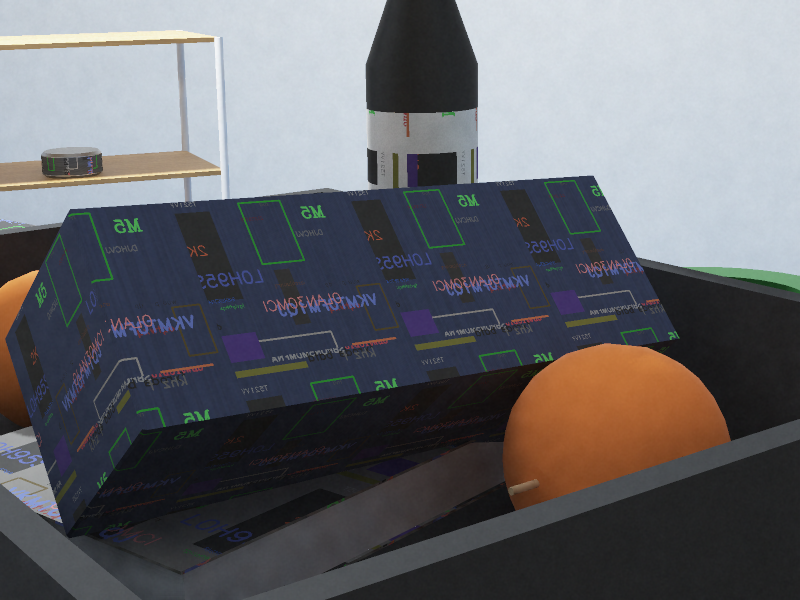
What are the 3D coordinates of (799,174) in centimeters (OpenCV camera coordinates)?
(102.8, -32.3, 347.8)

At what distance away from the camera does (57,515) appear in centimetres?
41.9

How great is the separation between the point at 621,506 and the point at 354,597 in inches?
2.83

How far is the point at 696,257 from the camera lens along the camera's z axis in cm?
363.1

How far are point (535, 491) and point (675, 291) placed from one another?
0.139 meters

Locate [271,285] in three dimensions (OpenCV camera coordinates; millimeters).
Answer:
(-38, -4, 395)

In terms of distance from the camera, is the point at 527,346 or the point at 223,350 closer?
the point at 223,350

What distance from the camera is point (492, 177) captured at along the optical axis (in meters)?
3.802

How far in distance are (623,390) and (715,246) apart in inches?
130.09

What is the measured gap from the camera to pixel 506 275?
444 mm

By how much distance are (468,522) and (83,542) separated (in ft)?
0.435

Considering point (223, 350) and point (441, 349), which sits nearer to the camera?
point (223, 350)

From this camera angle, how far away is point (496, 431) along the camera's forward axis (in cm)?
48.1

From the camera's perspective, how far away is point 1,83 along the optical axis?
4.374m

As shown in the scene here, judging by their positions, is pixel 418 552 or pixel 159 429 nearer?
pixel 418 552

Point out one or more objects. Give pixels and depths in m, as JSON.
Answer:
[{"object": "box", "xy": [307, 333], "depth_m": 0.392}]

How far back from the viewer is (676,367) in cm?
41.2

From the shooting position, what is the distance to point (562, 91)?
3667 mm
